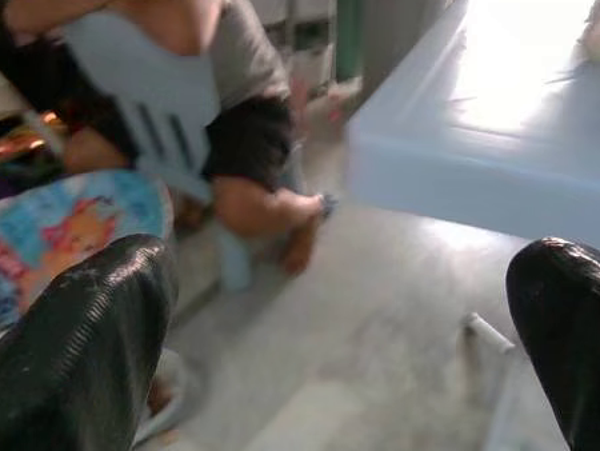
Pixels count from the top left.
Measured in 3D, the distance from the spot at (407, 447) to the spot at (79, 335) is 95 cm.
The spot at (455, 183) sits 28 cm from the camera.
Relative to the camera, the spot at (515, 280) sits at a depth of 10 cm.
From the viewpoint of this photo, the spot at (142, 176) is 95 cm away.
